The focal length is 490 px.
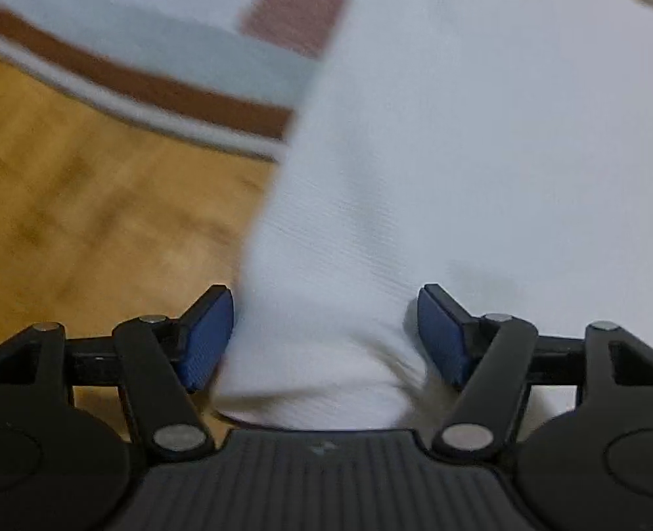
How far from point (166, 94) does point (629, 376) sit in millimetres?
200

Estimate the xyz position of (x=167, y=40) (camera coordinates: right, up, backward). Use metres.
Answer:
(-0.077, 0.105, -0.207)

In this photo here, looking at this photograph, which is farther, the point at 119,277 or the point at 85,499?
the point at 119,277

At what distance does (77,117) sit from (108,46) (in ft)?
0.138

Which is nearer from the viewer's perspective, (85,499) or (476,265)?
(85,499)

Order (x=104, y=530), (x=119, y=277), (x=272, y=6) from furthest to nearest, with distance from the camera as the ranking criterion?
(x=272, y=6) > (x=119, y=277) > (x=104, y=530)

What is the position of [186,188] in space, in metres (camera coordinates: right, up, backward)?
(-0.056, 0.030, -0.188)

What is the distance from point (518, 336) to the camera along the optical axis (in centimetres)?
9.9

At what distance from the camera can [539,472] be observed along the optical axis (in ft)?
0.187

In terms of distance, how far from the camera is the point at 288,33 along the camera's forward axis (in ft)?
0.720

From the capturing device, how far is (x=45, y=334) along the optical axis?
0.091m

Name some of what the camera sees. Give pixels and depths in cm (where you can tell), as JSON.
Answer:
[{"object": "white garment", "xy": [479, 117]}, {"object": "patterned rug", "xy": [157, 18], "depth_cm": 21.1}]

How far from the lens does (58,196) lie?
0.581ft

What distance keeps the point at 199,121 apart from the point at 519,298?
15.0 cm

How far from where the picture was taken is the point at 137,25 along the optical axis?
0.682 feet

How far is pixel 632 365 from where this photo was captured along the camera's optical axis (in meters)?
0.084

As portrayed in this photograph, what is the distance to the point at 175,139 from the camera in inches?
7.64

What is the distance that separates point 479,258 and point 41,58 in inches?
8.73
